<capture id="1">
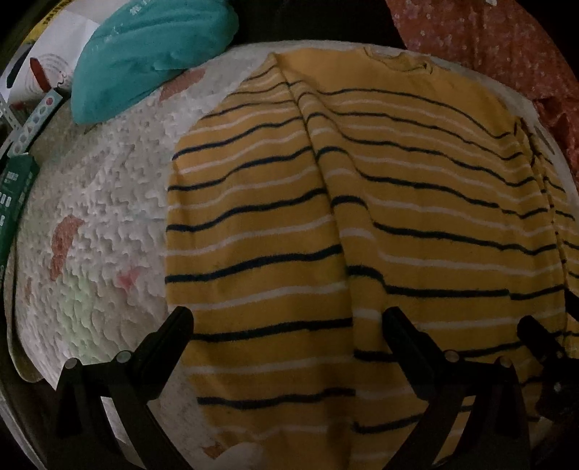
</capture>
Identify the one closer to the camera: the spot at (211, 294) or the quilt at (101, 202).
the spot at (211, 294)
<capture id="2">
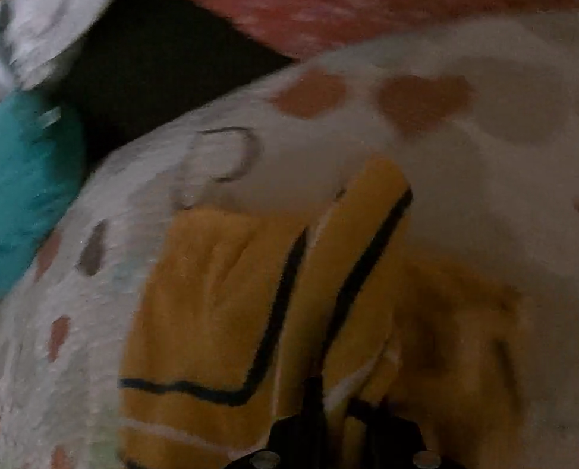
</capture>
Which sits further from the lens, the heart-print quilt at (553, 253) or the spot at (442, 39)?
the spot at (442, 39)
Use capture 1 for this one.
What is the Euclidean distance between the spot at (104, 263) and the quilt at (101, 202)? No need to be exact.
90 millimetres
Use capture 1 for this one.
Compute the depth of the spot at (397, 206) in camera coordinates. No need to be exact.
142 millimetres
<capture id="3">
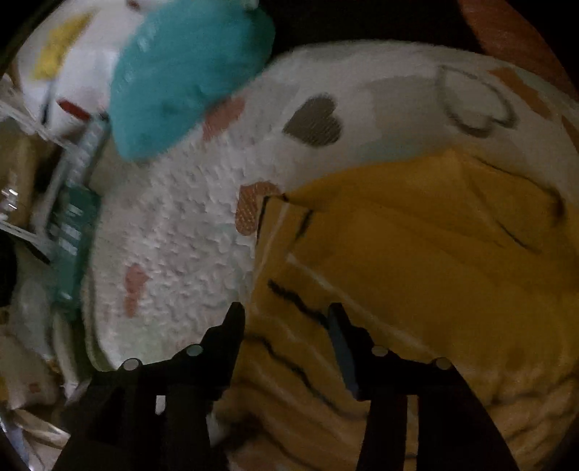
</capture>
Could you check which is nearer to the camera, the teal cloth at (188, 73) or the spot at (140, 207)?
the teal cloth at (188, 73)
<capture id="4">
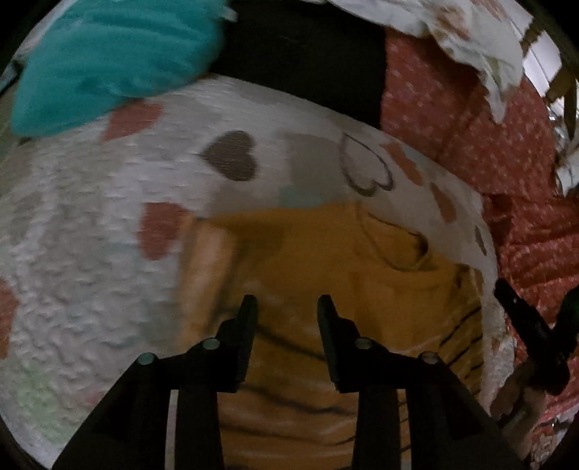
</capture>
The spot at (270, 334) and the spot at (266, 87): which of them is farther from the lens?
the spot at (266, 87)
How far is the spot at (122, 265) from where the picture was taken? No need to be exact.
165 millimetres
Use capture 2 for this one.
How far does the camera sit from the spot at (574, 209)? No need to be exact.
177 millimetres
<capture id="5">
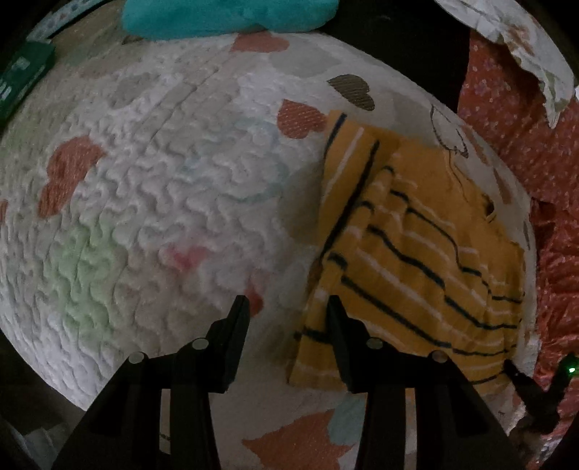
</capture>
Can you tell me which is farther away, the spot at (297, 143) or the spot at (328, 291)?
the spot at (297, 143)
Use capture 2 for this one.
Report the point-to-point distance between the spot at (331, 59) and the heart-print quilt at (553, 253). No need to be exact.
310 millimetres
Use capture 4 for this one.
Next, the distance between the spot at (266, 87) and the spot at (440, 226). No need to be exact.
416 millimetres
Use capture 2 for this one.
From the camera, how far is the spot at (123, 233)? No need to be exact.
392 millimetres
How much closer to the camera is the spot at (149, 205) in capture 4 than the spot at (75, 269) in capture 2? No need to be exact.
230 millimetres
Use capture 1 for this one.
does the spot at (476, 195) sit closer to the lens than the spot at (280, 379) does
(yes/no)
no
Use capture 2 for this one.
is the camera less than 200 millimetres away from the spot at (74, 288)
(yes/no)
no
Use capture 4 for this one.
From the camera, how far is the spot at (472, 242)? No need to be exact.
381 millimetres
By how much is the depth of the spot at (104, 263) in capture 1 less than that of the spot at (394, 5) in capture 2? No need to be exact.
200 millimetres
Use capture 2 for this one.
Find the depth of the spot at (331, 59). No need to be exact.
377 millimetres
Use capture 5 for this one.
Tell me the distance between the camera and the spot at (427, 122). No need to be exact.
278 millimetres
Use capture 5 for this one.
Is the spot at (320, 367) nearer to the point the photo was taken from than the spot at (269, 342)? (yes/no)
yes
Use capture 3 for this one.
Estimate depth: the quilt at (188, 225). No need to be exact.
291 millimetres
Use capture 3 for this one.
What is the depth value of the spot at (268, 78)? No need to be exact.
291 millimetres
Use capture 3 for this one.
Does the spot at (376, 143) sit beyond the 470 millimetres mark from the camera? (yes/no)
no
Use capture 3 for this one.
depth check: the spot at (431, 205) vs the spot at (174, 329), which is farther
the spot at (174, 329)
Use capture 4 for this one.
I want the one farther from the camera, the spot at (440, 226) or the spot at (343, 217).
the spot at (440, 226)
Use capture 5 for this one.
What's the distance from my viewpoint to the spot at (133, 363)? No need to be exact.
61 millimetres
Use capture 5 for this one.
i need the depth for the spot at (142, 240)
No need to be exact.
141 millimetres
